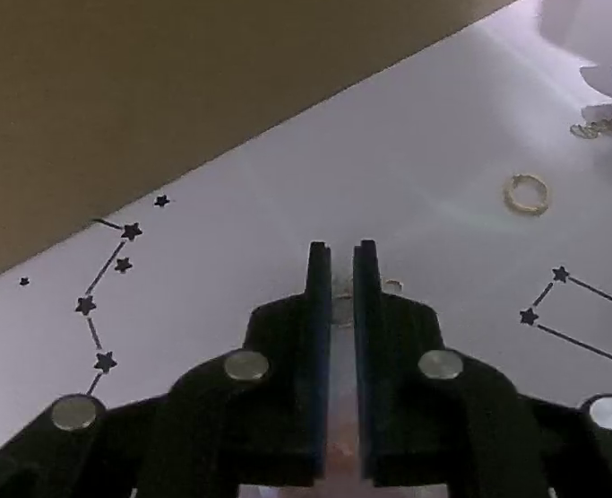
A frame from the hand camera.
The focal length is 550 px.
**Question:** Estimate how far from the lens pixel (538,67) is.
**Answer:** about 16.8 cm

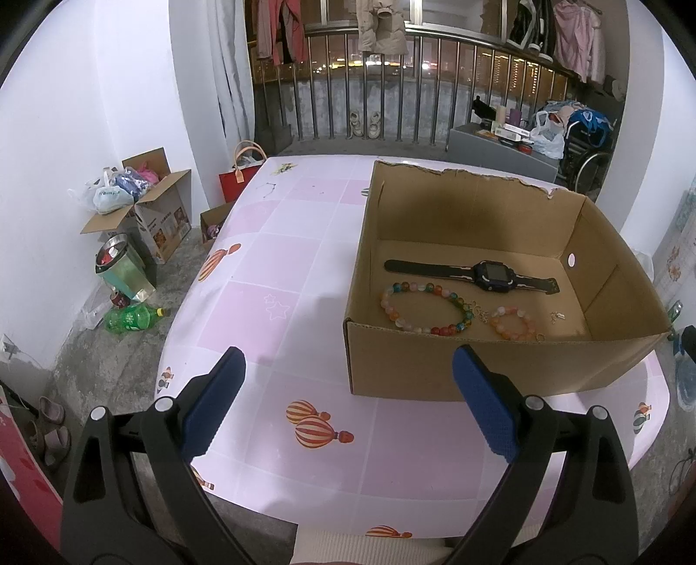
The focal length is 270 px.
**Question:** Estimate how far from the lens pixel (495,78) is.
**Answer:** about 148.7 cm

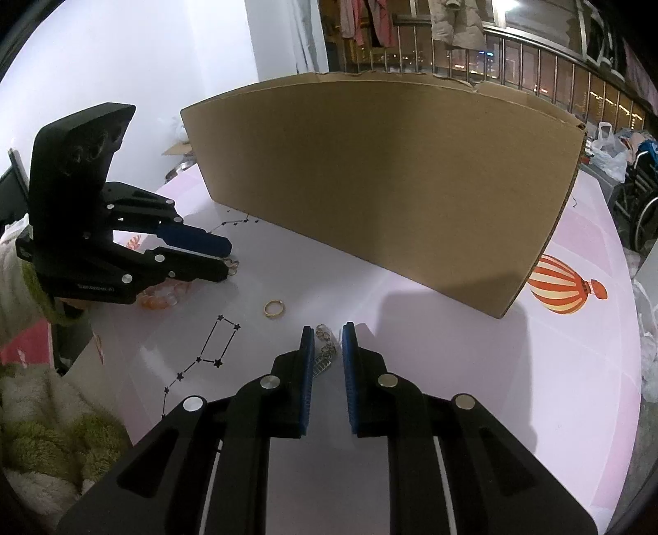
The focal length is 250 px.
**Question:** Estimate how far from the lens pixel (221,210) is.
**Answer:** about 24.7 cm

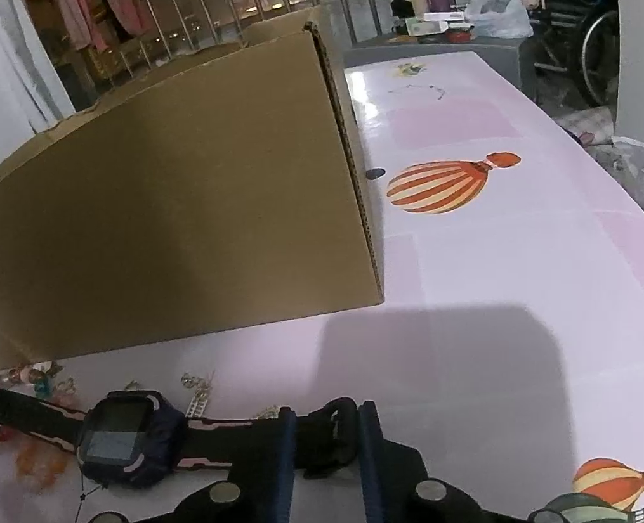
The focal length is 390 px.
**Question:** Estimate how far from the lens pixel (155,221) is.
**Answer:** about 13.5 cm

